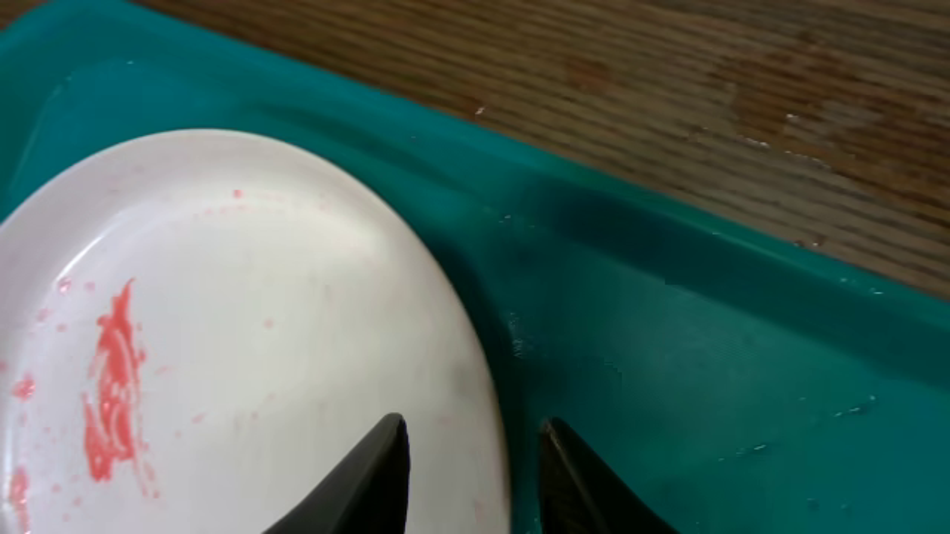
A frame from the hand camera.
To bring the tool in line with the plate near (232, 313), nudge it left.
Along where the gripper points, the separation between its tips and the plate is 5.6 cm.
